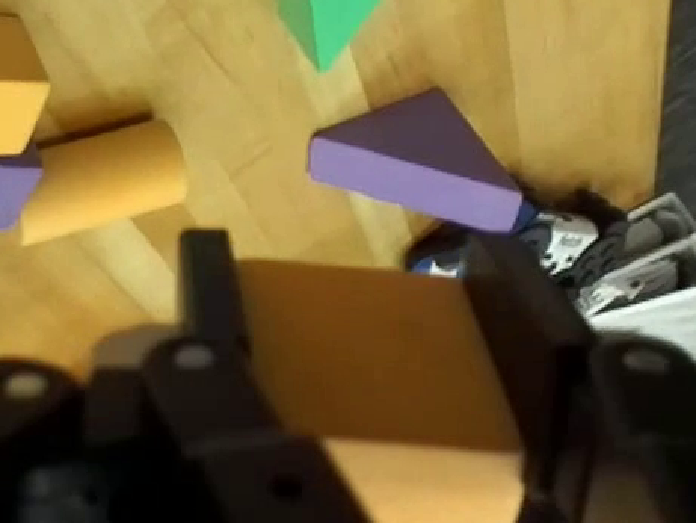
Operator: 20 cm — is the orange arch block located at (384, 349) closer than that to the camera? Reply YES or NO.
Robot: YES
Operator: In this picture, how far from the camera is the spot at (266, 95)?
Robot: Around 52.9 cm.
Operator: Let me know whether the spot at (455, 256) is farther from the camera than 200 cm. Reply YES or NO.
Robot: NO
Operator: Depth reading at the spot at (533, 100)?
Robot: 64.6 cm or so.
Operator: For this image, determine the depth of the spot at (260, 479).
Robot: Roughly 9.8 cm.
Operator: Which would the camera see as farther away: the spot at (320, 410) or the spot at (104, 505)?
Robot: Probably the spot at (320, 410).
Operator: Between the spot at (455, 256) and the spot at (266, 95), how far is it?
Robot: approx 22.3 cm
Operator: How much distance separates the camera from the spot at (606, 263)?
Robot: I'd say 78.1 cm.
